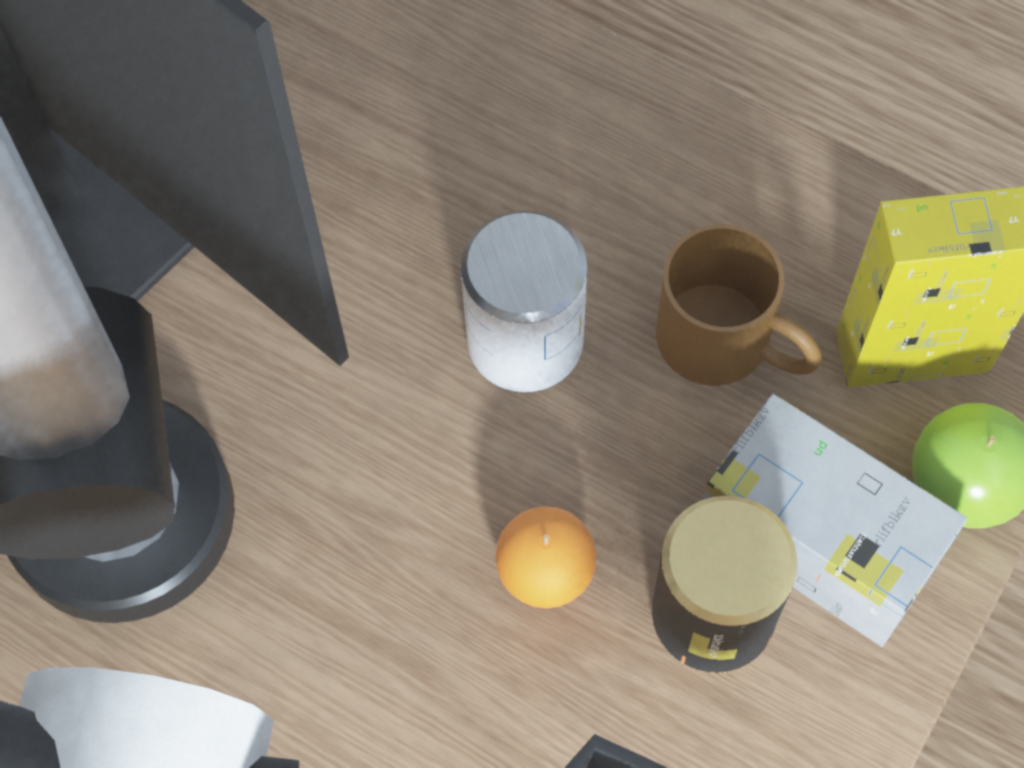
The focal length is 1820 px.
**please estimate depth for the box @ (935, 288)**
approx. 1027 mm

**Which lies at the greater depth: the mug @ (726, 295) or the can @ (722, 583)?**
the mug

**Pick the nearer of the point at (689, 5) and the point at (659, 168).**
the point at (659, 168)

**What's the camera depth reading for the point at (793, 305)?**
approx. 1172 mm

**What's the straight distance from the box @ (935, 288) over to the can @ (722, 583)?**
approx. 209 mm

**Depth reading at the point at (956, 247)?**
approx. 995 mm

**Under 1900 mm from the camera, the point at (977, 482)?**
yes

**How far back from the lens is the point at (718, 669)?**
approx. 1065 mm

